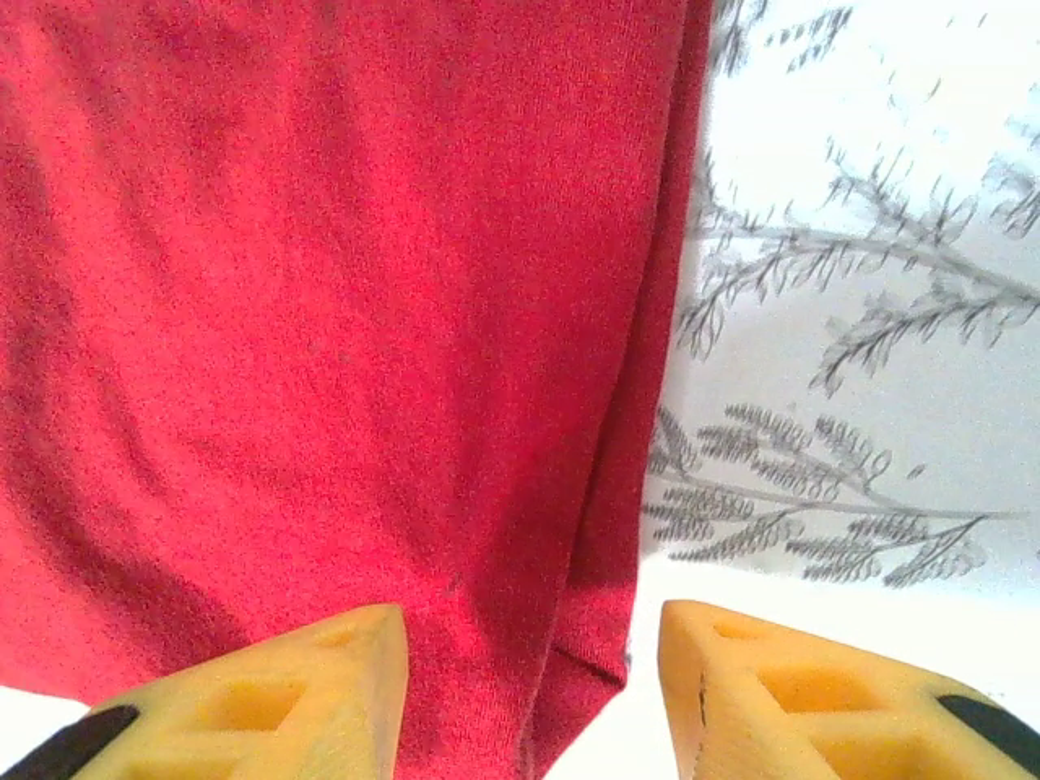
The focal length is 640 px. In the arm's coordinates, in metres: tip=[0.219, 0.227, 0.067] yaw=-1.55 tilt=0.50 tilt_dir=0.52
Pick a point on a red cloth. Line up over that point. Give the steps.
Red cloth: pixel (342, 255)
Spot straight below the gripper: (584, 549)
Offset right in the picture: about -0.053 m
Offset up in the picture: about 0.066 m
Picture right, in the arm's axes = (cos(yaw), sin(yaw)) = (cos(-1.55), sin(-1.55)) = (0.021, -1.000)
Picture up, in the arm's axes = (-sin(yaw), cos(yaw)) = (1.000, 0.021)
Move = offset right * picture right + offset up * picture up = -0.053 * (0.021, -1.000) + 0.066 * (1.000, 0.021) = (0.065, 0.054) m
New position = tip + move = (0.219, 0.227) + (0.065, 0.054) = (0.284, 0.281) m
Length of the move = sqrt(0.065^2 + 0.054^2) = 0.085 m
Lined up before moving (within 0.02 m)? 0.085 >= 0.02, so no
